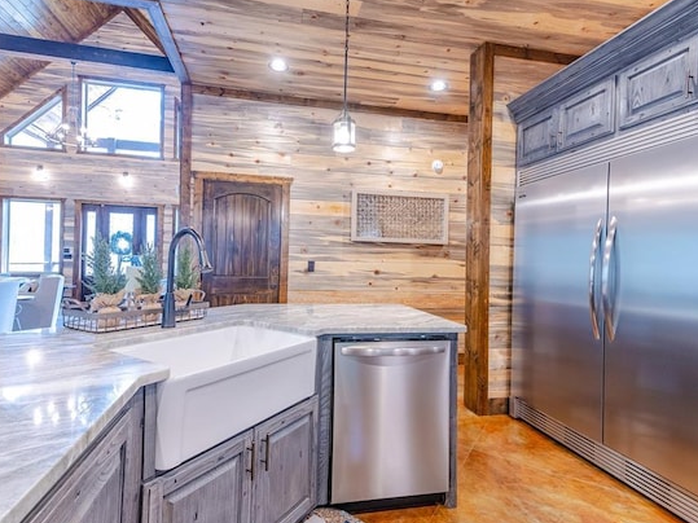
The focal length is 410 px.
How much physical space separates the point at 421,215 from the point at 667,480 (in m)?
3.08

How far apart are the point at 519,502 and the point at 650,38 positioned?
2.45 metres

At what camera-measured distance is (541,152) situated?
9.69 feet

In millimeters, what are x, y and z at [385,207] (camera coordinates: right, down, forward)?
(390, -586, 4430)

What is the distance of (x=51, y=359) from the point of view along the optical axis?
3.91ft

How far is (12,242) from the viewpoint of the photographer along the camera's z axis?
26.0 feet

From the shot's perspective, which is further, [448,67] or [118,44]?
[118,44]

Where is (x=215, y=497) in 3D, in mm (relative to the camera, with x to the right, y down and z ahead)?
(-428, 756, 1302)

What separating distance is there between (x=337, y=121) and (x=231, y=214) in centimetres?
211

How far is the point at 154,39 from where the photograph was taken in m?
4.40

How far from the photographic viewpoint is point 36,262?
806 cm

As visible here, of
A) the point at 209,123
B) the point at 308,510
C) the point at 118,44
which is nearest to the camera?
the point at 308,510

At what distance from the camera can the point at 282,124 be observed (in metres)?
4.16

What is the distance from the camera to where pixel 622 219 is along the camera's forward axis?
2188 mm

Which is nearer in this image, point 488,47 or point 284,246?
point 488,47

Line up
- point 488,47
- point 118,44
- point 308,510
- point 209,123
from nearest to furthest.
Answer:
1. point 308,510
2. point 488,47
3. point 209,123
4. point 118,44

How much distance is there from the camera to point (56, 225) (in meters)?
8.03

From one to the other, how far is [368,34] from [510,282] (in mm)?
2215

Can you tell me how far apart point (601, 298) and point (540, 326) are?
639mm

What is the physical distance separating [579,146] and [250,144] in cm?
289

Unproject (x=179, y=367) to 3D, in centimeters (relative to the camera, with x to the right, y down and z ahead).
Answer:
(-71, 44, 168)

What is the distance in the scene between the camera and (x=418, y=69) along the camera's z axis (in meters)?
3.62

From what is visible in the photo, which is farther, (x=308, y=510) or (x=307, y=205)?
(x=307, y=205)
